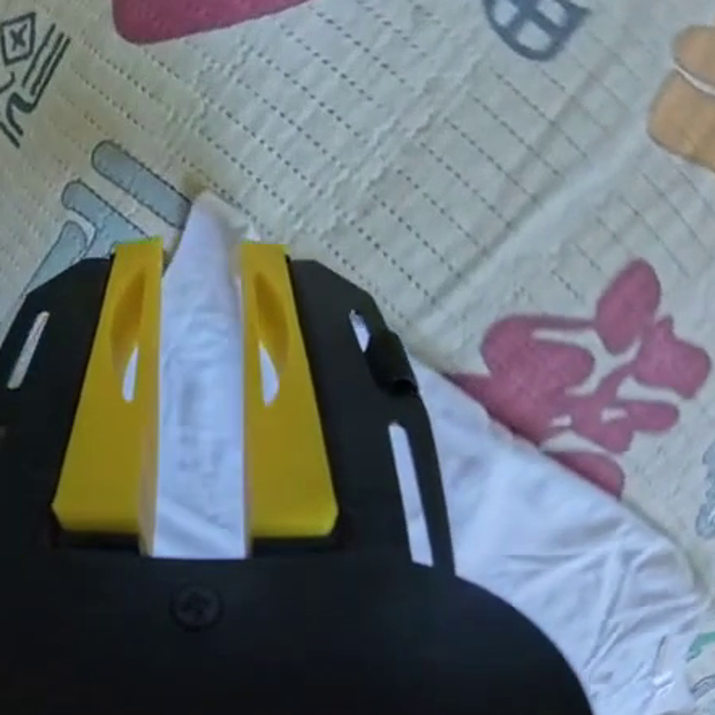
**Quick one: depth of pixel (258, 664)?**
Approximately 4.7 cm

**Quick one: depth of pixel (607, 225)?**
Approximately 15.9 cm

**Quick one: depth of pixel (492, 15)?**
Approximately 13.5 cm

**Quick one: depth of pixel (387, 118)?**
Approximately 15.0 cm

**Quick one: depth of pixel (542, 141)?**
Approximately 15.0 cm

